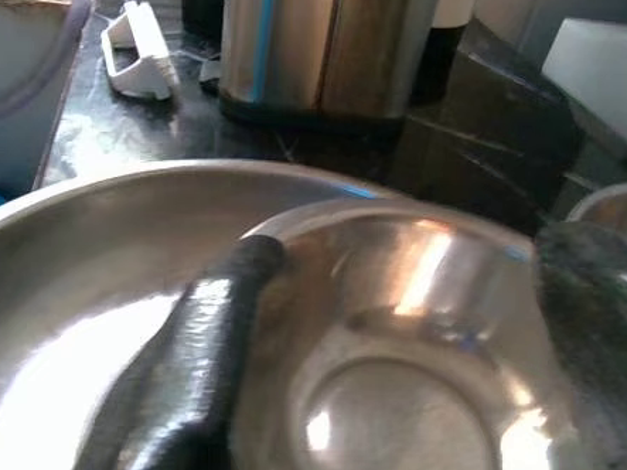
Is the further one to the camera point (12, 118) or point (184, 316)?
point (12, 118)

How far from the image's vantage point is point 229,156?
26.5cm

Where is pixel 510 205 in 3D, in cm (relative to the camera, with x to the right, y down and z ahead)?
(9.5, -1.4, 27.3)

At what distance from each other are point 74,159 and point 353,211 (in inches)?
5.55

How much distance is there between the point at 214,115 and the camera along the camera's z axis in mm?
292

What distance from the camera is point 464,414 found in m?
0.161

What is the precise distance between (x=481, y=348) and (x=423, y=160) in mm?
148

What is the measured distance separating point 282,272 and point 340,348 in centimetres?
8.4

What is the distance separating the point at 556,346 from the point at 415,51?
0.230 m

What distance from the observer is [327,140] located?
0.291 meters

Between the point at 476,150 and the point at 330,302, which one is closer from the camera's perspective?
the point at 330,302

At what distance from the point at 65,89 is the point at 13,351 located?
0.595 feet

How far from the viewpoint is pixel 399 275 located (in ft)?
0.545

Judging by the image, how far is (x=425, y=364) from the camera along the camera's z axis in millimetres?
166

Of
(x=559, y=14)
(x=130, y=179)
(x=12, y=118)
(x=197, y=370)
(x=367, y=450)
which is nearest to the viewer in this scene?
(x=197, y=370)

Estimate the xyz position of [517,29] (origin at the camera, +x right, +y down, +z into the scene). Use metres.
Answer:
(0.202, -0.205, 0.560)

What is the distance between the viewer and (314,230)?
0.157m

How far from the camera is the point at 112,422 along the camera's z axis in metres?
0.059

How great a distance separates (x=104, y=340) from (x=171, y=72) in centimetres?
17.2

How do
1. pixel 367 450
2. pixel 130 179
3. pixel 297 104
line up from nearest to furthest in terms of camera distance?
pixel 367 450 → pixel 130 179 → pixel 297 104

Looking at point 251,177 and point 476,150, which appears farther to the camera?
point 476,150

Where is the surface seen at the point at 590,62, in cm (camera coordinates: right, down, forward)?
(22.0, -13.7, 44.6)

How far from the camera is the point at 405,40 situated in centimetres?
27.9
